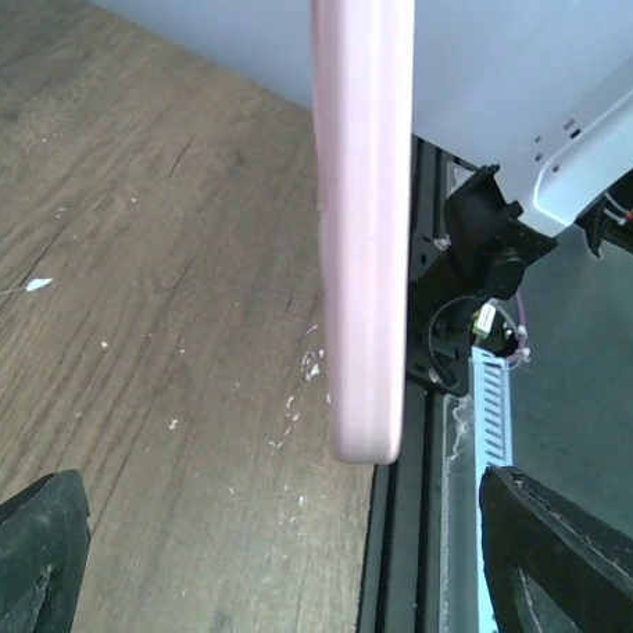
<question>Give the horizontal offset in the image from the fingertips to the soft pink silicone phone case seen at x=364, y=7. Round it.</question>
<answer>Right: 1 centimeter</answer>
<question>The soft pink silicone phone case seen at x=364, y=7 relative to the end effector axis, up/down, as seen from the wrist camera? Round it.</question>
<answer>Up: 8 centimeters</answer>
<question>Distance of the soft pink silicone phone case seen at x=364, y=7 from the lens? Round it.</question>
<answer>7 centimeters</answer>
